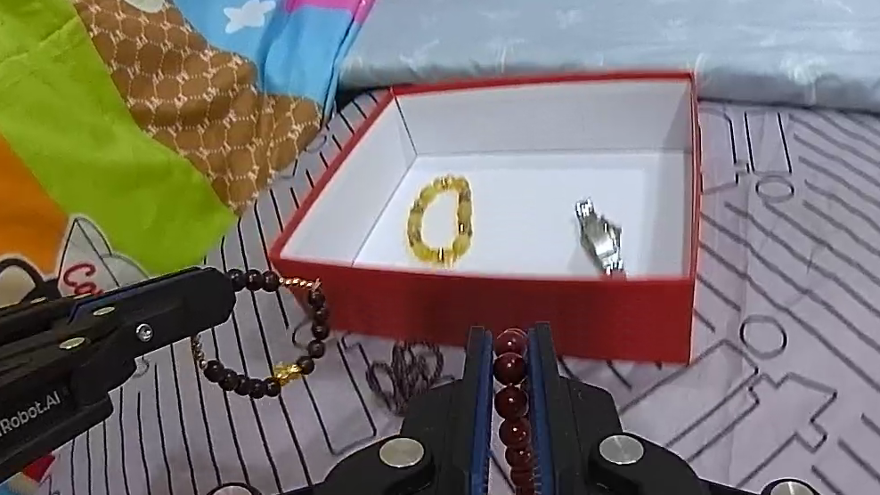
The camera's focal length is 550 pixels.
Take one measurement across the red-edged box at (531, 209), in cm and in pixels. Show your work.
Actual size ≈ 24.6 cm
Opposite edges: (308, 196), (697, 219)
Size in the image = √((697 - 308)² + (219 - 196)²) = 390 px
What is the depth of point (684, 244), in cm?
31.9
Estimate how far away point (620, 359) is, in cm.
26.8
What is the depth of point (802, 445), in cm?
21.0
